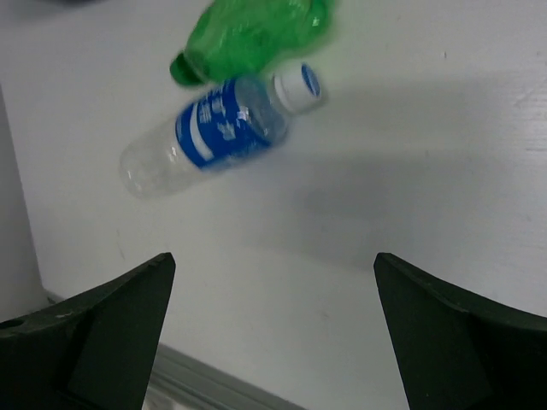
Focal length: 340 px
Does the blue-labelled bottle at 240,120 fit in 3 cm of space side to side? no
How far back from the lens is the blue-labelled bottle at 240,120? Depth: 24.4 cm.
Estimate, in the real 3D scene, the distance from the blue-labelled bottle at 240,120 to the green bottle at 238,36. It's about 6.6 cm.
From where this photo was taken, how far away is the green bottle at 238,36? About 25.1 cm.
